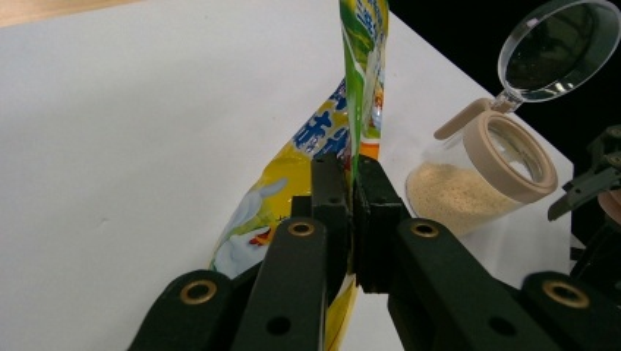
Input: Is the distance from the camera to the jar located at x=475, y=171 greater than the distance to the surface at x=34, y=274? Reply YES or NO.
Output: YES
